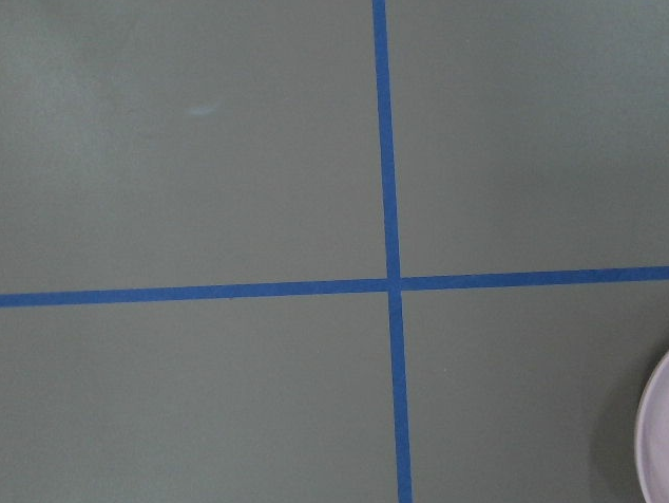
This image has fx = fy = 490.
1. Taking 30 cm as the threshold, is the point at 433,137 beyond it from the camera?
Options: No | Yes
Yes
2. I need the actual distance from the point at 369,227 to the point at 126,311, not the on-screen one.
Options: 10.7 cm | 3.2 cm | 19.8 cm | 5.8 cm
19.8 cm
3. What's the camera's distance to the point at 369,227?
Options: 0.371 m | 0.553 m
0.371 m
